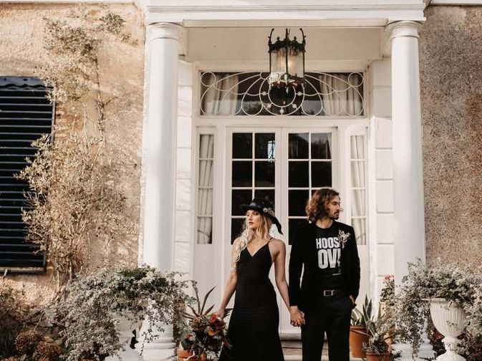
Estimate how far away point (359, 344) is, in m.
5.531
